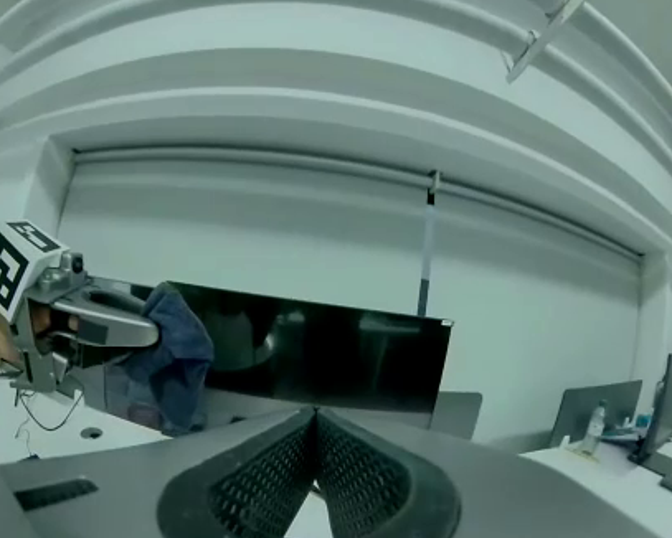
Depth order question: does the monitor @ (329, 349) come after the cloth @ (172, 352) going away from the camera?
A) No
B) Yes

B)

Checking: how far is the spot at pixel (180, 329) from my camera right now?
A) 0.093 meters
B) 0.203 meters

B)

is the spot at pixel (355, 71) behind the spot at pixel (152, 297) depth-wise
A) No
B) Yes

B)

